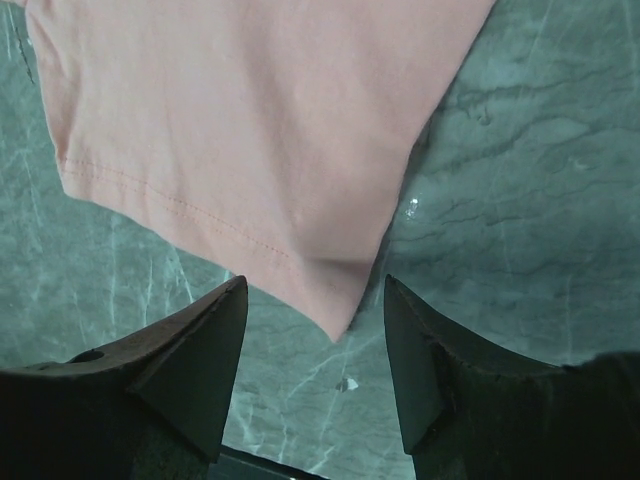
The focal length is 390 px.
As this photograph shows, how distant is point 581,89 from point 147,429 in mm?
142

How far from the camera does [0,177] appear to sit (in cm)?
26.0

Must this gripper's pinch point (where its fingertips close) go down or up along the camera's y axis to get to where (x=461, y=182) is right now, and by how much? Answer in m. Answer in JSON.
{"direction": "up", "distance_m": 0.038}

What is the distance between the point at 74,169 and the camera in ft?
0.725

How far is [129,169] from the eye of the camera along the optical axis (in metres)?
0.206

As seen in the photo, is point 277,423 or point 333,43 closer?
point 333,43

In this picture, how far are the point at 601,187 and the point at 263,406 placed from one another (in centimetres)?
19.9

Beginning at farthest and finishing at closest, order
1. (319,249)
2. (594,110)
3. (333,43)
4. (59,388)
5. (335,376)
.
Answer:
1. (335,376)
2. (319,249)
3. (333,43)
4. (594,110)
5. (59,388)

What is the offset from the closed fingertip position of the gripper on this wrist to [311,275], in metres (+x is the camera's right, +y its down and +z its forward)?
(-0.002, -0.002, 0.027)

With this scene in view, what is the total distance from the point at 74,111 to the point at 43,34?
3.9 centimetres

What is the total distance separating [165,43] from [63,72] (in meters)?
0.073

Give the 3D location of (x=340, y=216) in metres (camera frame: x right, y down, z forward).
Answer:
(0.005, -0.009, 0.164)

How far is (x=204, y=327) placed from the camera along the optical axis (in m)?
0.100

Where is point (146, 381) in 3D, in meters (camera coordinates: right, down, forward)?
(-0.032, 0.025, 0.069)

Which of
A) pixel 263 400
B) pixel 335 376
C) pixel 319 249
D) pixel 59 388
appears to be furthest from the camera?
pixel 263 400

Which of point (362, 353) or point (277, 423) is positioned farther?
point (277, 423)

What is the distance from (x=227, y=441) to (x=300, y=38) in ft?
0.793

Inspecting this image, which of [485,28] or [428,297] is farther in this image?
[428,297]

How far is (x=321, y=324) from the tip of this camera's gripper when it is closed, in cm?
3.8

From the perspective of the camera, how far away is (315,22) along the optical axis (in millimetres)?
142

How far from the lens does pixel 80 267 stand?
0.846ft

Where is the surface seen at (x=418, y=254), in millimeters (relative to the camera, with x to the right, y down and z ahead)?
(36, 7, 157)

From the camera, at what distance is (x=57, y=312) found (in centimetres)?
29.0

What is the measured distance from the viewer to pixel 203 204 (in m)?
0.193

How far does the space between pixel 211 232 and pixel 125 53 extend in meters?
0.092

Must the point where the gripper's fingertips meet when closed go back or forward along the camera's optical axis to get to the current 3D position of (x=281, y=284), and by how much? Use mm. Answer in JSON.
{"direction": "forward", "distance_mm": 35}

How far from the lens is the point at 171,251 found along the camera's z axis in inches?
8.50
